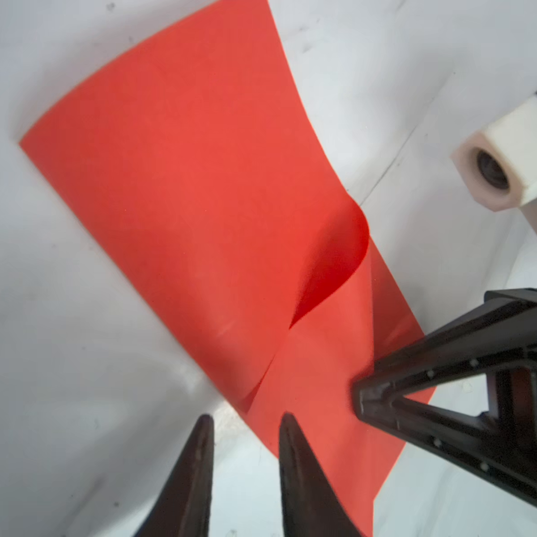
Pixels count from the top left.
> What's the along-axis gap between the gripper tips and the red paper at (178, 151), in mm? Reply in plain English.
Depth-wise, along the approach, the red paper at (178, 151) lies in front of the fingers by 45 mm.
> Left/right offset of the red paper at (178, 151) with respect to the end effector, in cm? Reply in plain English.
The TCP must translate sideways to align with the red paper at (178, 151), by 2.2 cm to the left.
